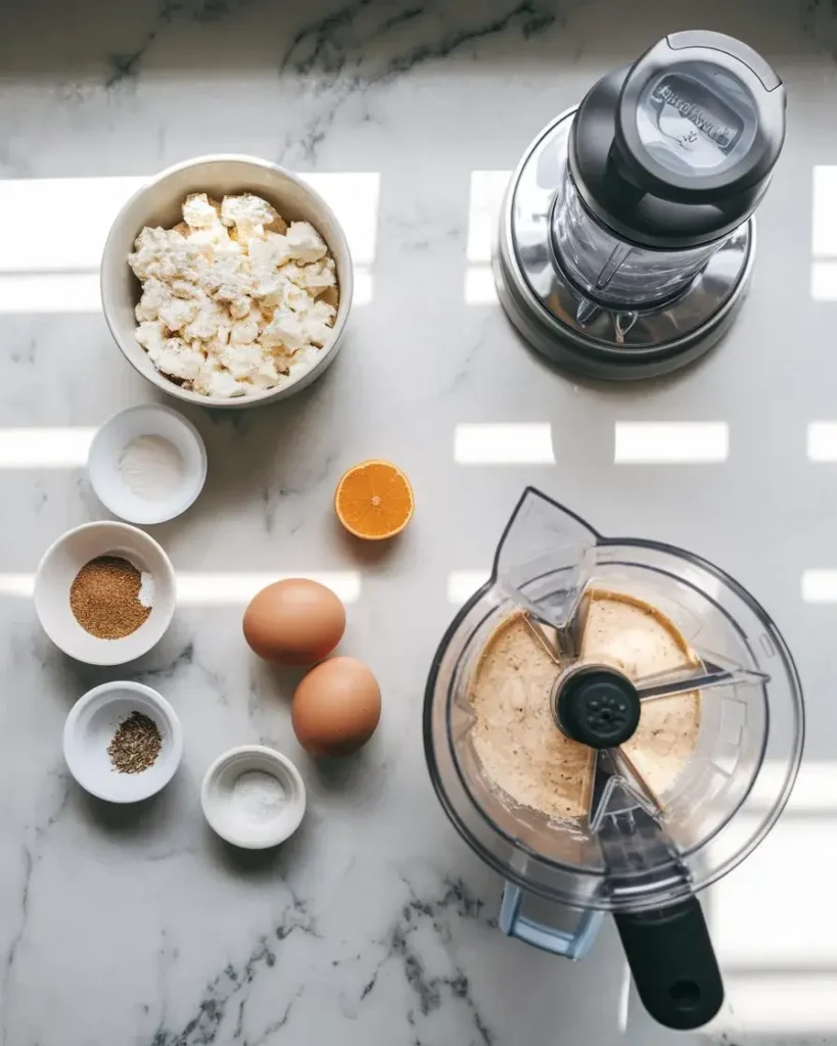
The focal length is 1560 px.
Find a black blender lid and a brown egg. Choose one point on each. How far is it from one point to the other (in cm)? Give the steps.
Black blender lid: at (680, 141), depth ≈ 75.4 cm
Brown egg: at (294, 621), depth ≈ 85.3 cm
Difference across the image ≈ 30.7 cm
Depth difference = 85.3 − 75.4 = 9.9 cm
Straight-line distance = √(difference across the image² + depth difference²) = √(30.7² + 9.9²) = 32.3 cm
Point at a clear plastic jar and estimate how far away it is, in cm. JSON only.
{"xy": [617, 258], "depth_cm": 83.0}
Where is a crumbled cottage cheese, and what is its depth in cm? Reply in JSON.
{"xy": [234, 295], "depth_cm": 86.3}
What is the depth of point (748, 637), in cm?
82.3
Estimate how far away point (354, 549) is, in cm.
90.4
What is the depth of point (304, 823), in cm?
89.4
